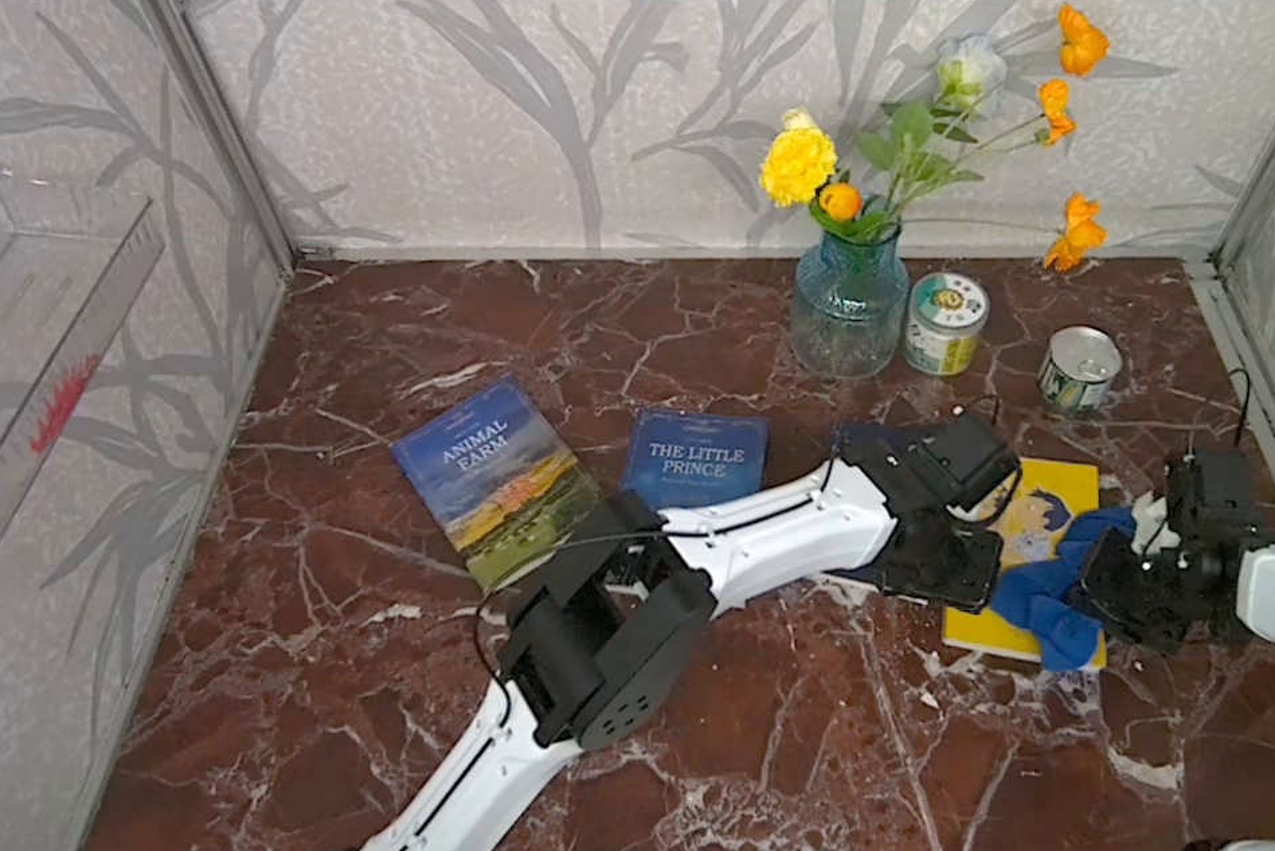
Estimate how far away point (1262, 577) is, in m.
0.63
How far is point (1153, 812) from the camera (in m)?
0.83
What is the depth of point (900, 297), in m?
1.05
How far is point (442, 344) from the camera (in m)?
1.15
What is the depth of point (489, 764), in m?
0.60
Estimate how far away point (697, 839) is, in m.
0.81
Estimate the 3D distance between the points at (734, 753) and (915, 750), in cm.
15.8
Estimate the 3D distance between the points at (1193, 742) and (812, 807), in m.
0.34
